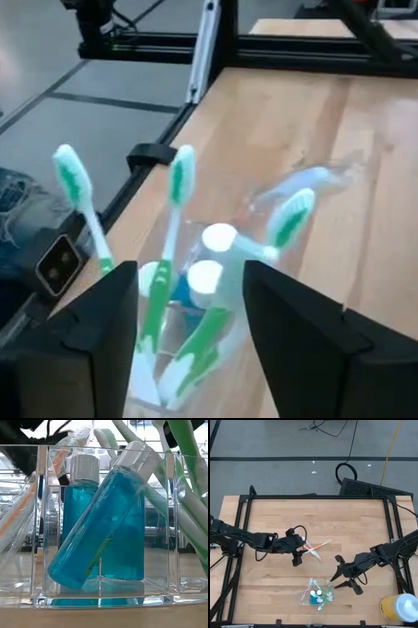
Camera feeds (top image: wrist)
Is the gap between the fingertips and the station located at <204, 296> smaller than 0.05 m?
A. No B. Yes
A. No
